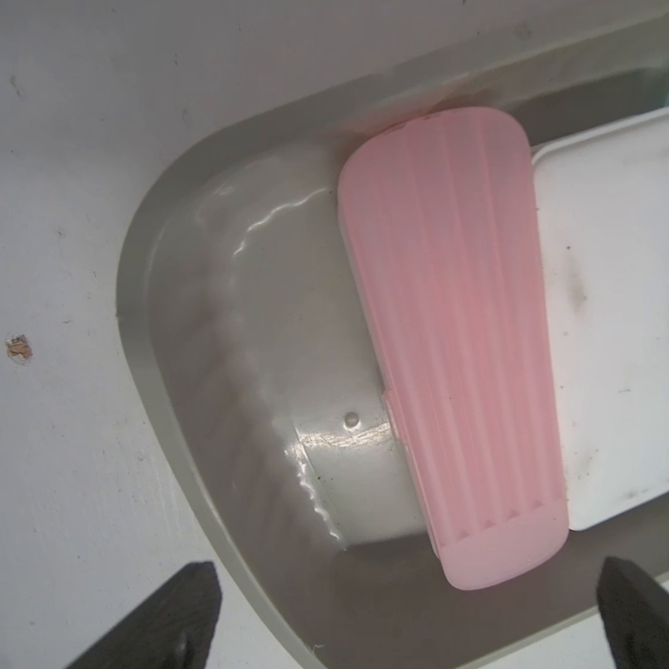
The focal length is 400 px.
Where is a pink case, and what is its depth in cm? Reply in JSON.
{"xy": [436, 186], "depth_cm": 15.8}
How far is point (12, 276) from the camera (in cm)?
16.9
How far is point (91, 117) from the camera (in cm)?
16.1
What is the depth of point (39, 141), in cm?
15.9
